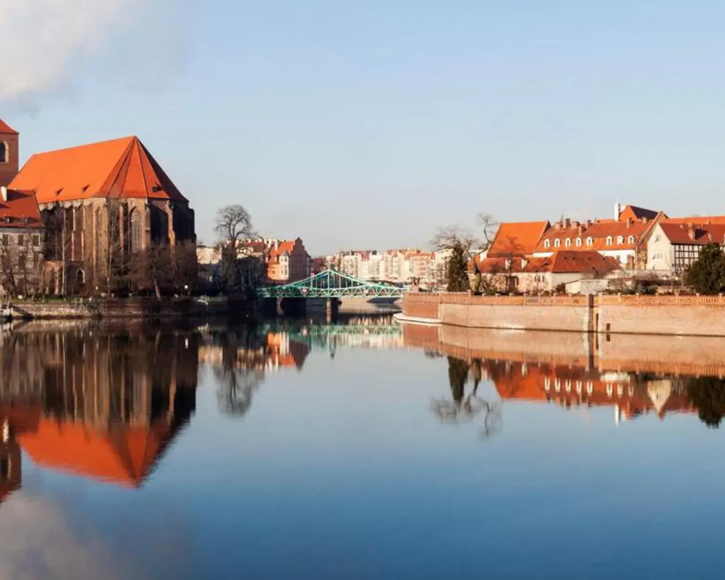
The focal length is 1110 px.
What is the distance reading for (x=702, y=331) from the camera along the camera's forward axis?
178 ft

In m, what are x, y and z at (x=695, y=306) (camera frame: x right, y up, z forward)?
(16.36, -0.81, 54.91)

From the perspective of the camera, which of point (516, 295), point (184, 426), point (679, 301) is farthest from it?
point (516, 295)

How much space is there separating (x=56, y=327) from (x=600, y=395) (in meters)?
48.8

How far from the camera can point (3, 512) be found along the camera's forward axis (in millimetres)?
17153

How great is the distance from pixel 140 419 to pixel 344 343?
126 ft

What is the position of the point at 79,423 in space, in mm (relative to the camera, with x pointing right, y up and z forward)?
(-7207, -3398, 28227)

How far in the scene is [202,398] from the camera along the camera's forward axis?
34680mm

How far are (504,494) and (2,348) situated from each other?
40.3 metres

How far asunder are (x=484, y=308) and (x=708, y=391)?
32166mm

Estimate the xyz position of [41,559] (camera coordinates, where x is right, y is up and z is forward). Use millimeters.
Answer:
(-4121, -3464, 14179)

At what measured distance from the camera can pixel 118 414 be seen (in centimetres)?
3034

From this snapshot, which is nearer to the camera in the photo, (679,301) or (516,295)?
(679,301)

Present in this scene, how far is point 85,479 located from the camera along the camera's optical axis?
66.9ft

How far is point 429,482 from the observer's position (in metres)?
20.7

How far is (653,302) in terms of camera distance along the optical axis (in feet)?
185

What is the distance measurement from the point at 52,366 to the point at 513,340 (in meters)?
25.9

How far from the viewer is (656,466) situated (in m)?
22.7

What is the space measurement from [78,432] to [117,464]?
475cm

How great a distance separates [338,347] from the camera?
63.5 metres

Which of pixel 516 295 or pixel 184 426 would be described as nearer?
pixel 184 426

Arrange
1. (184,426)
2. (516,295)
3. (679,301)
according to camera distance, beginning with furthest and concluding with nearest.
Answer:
(516,295) > (679,301) > (184,426)

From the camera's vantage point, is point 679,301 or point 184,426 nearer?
point 184,426
